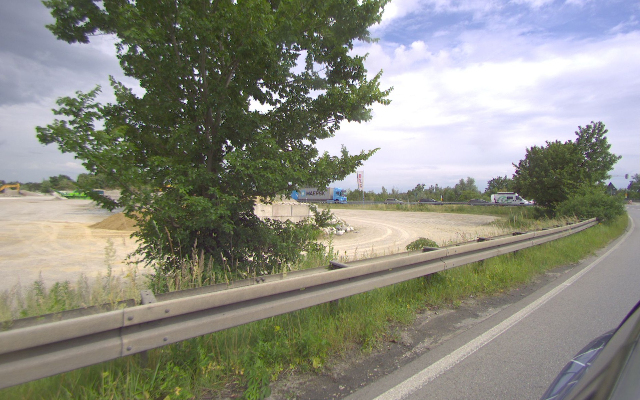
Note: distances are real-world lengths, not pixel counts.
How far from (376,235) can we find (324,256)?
10544 millimetres

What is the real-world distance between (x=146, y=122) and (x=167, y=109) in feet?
1.79

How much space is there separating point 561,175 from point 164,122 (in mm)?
36273

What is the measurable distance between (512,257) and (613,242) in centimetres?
719

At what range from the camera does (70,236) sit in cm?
2362

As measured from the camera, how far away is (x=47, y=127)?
128 inches

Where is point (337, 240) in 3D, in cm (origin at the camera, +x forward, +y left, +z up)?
(2313, -155, -299)

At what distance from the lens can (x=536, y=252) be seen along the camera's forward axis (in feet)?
25.1

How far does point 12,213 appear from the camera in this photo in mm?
44756

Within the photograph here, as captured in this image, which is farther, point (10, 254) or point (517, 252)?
point (10, 254)

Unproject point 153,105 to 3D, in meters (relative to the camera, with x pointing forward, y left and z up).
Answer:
(5.24, 2.58, 1.38)

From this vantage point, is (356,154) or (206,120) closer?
(206,120)

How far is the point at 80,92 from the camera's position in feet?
12.2

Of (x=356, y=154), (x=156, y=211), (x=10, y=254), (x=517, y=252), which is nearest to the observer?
(x=156, y=211)

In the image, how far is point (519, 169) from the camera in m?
35.9

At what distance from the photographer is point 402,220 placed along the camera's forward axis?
130 feet

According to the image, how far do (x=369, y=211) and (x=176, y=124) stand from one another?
53.4 m

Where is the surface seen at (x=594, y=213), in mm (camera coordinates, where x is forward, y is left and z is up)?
(14778, -12451, -739)

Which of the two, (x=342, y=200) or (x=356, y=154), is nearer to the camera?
(x=356, y=154)

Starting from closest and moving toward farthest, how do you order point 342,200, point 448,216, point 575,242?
point 575,242, point 448,216, point 342,200

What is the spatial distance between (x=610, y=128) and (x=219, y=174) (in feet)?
134

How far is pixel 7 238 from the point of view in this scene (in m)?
22.2

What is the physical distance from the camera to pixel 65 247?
19152 mm
